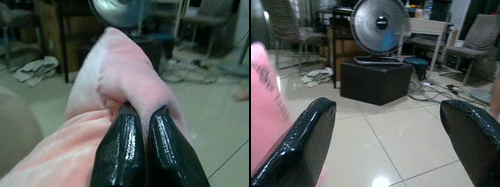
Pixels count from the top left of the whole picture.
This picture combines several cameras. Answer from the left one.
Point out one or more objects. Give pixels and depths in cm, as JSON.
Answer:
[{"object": "pillow", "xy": [114, 81], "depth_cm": 11.0}]

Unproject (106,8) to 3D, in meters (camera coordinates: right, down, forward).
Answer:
(-0.100, -0.480, 1.064)

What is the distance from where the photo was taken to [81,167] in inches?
3.42

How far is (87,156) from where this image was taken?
0.303 ft

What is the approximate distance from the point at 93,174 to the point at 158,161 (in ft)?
0.069

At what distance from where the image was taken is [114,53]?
0.153 metres

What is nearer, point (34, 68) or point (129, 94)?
point (129, 94)

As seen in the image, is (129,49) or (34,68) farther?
(34,68)

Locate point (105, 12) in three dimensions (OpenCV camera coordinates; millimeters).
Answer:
(-106, -456, 1069)

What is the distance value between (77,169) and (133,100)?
4.0 centimetres

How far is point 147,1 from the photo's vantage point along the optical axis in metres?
1.119

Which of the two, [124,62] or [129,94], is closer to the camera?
[129,94]

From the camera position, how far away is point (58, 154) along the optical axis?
0.342 feet

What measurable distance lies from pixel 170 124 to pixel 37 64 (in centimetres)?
144.0

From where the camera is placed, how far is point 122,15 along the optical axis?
1.103 metres

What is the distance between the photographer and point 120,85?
3.96 inches

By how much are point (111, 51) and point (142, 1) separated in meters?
1.084

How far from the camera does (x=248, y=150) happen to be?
35.62 inches
